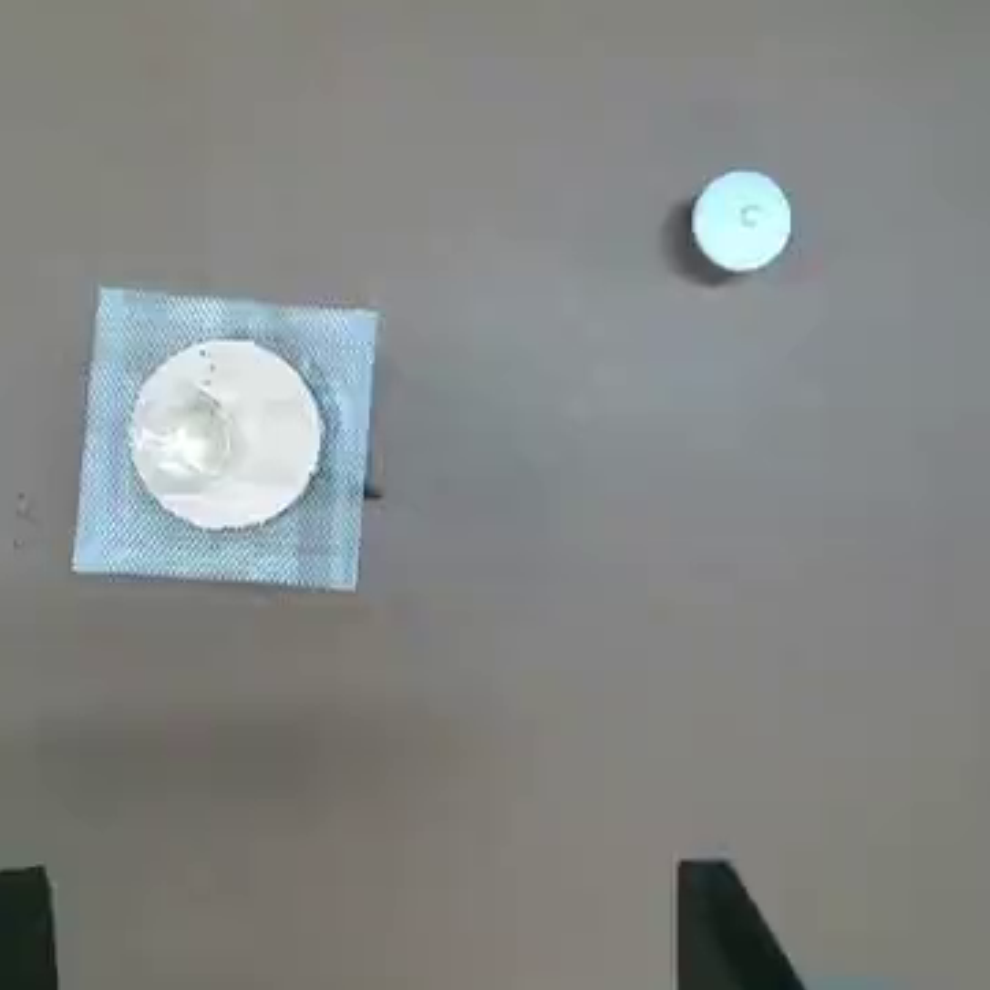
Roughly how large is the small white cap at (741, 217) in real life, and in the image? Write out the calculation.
Physical span ≈ 5.4 cm
Endpoints: (741, 170), (741, 272)
Span in the image = 272 − 170 = 102 px
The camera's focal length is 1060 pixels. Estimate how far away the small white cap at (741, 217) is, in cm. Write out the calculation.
Depth = focal length × physical span ÷ span in the image = 1060 × 5.4 ÷ 102 = 56.1 cm
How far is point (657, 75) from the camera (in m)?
0.594
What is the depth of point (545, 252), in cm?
59.7
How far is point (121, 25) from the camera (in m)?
0.593
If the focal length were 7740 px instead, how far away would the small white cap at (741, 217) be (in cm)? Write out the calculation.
Depth = focal length × physical span ÷ span in the image = 7740 × 5.4 ÷ 102 = 409.8 cm
